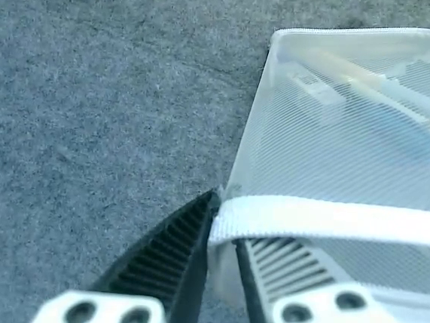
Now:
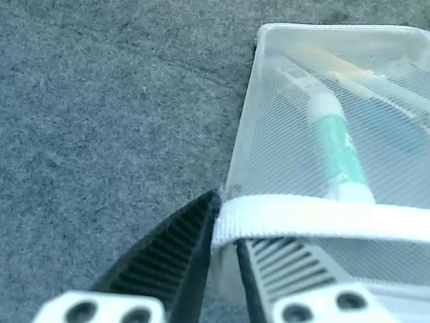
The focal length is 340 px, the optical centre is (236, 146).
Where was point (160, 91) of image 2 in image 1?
[173, 90]
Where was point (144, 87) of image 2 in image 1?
[158, 86]
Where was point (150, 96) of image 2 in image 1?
[164, 94]
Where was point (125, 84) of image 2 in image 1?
[139, 82]
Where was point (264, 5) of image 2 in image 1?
[281, 9]
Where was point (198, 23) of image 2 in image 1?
[214, 23]
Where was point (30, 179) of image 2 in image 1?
[40, 173]
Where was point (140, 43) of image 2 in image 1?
[155, 41]
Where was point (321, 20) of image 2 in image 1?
[337, 26]
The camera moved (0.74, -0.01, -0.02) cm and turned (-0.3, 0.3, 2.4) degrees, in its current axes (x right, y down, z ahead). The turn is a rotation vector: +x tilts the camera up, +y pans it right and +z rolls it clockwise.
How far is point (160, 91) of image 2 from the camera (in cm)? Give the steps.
Match in image 1: (173, 90)
Lens distortion: small
With the camera's turn undone = (173, 90) rotated by (0.3, -0.3, -2.4) degrees = (169, 91)
Shift in x = 169 - 160 = 9 px, too small to triangulate
Estimated depth ≈ 27.6 cm
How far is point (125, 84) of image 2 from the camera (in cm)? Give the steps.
Match in image 1: (139, 82)
Lens distortion: small
With the camera's turn undone = (139, 82) rotated by (0.3, -0.3, -2.4) degrees = (134, 84)
Shift in x = 134 - 125 = 9 px, too small to triangulate
Estimated depth ≈ 27.9 cm
